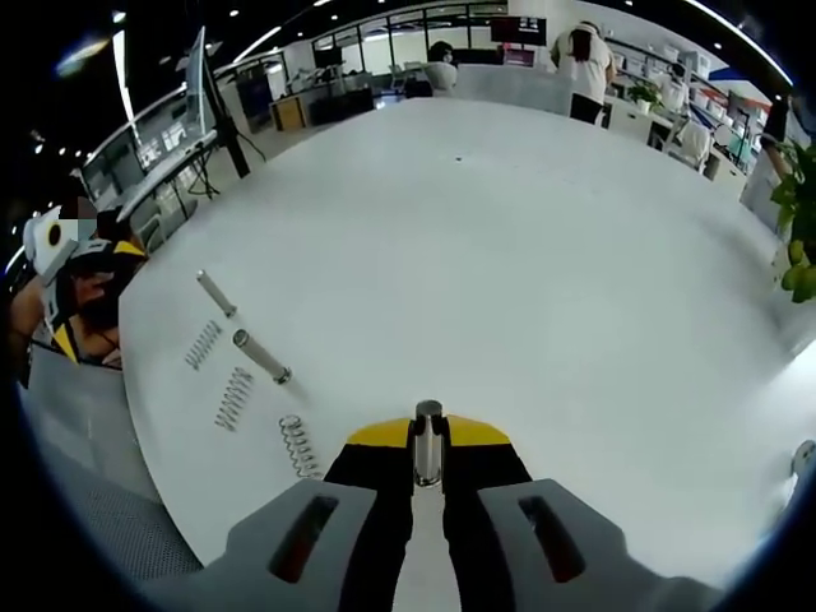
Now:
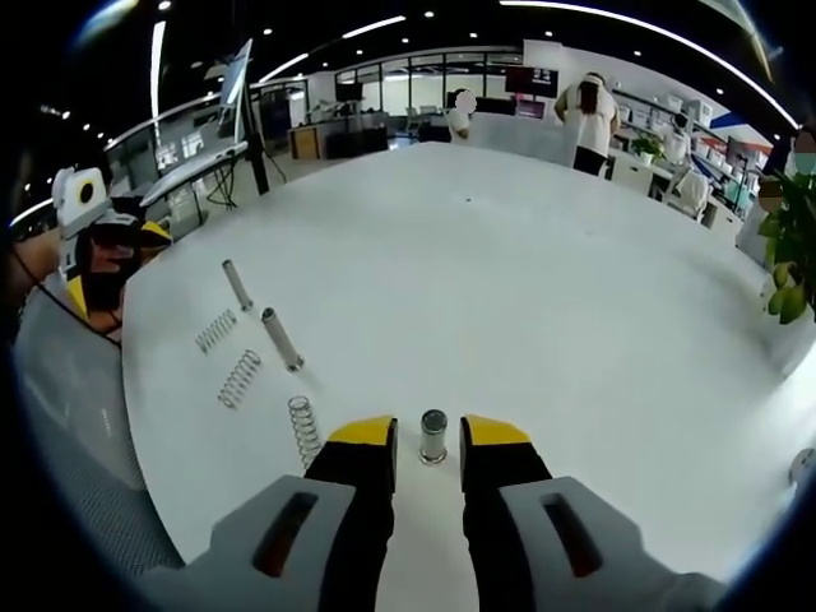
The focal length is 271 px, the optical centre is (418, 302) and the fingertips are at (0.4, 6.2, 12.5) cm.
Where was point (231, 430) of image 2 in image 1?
[232, 452]
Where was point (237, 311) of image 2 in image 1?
[221, 320]
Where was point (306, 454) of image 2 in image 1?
[304, 474]
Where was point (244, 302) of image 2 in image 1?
[226, 309]
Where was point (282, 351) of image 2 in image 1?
[267, 366]
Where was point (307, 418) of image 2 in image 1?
[300, 437]
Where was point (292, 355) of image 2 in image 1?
[278, 368]
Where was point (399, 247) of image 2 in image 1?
[386, 223]
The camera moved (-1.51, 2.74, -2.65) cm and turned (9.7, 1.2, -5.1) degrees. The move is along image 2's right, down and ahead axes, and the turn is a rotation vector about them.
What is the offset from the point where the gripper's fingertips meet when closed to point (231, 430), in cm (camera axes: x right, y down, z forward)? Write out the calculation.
In image 1: (232, 452)
Lens distortion: too large to triangulate
Depth by eye ~ 14.9 cm
Right of the camera ~ -14.0 cm
Down from the camera ~ 9.6 cm
Offset = (right, down, depth) - fingertips = (-14.0, 9.6, 14.9) - (0.4, 6.2, 12.5) = (-14.4, 3.4, 2.4) cm
Between the fingers? no
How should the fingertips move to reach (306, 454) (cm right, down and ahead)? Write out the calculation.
In image 1: (304, 474)
Lens distortion: too large to triangulate
Depth by eye ~ 14.4 cm
Right of the camera ~ -7.3 cm
Down from the camera ~ 9.9 cm
Offset = (right, down, depth) - fingertips = (-7.3, 9.9, 14.4) - (0.4, 6.2, 12.5) = (-7.7, 3.7, 1.9) cm
Between the fingers? no
